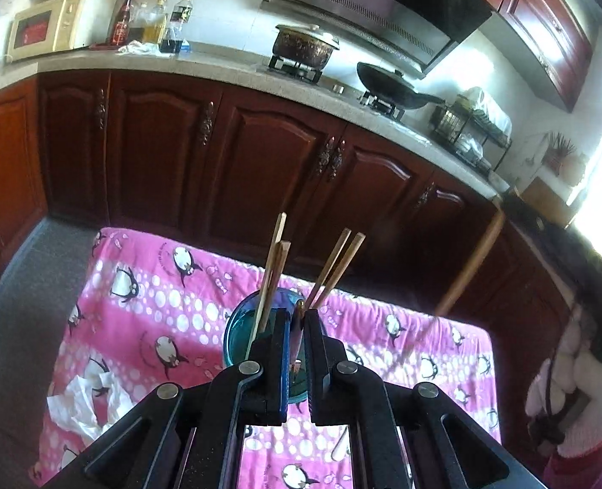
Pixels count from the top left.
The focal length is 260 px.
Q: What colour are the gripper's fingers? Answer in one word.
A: Black
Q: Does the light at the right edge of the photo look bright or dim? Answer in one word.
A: Bright
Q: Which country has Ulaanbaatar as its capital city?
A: Mongolia
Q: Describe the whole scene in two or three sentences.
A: A black two-fingered gripper reaches over a pink cloth printed with penguins, where a teal round container has several wooden sticks standing up in it. Behind it is a kitchen with dark reddish-brown cabinets and a curved counter holding a lidded pot and a black pan on burners. A gloved hand is partly in view at the right edge.
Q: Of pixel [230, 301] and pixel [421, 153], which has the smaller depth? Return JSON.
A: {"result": "pixel [230, 301]"}
